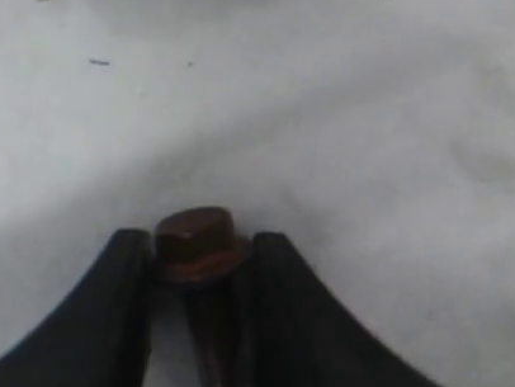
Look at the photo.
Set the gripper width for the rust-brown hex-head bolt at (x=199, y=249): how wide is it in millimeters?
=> around 17mm
